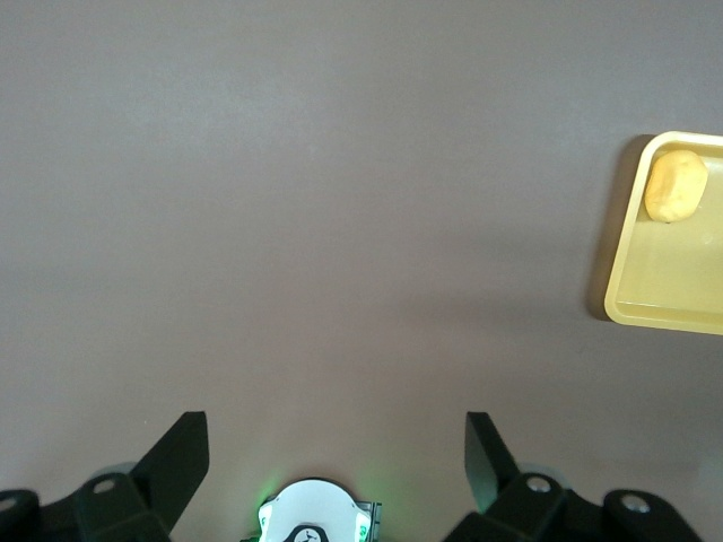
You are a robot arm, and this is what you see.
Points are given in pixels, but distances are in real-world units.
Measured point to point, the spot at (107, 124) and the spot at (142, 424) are 47 centimetres apart.
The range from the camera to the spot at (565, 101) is 57 centimetres.
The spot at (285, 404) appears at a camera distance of 69 centimetres.
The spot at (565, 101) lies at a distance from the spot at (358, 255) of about 34 centimetres.
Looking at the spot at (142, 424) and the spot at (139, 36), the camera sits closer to the spot at (139, 36).
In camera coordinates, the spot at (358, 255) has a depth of 63 centimetres.
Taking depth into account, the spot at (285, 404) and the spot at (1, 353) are 46 centimetres apart.
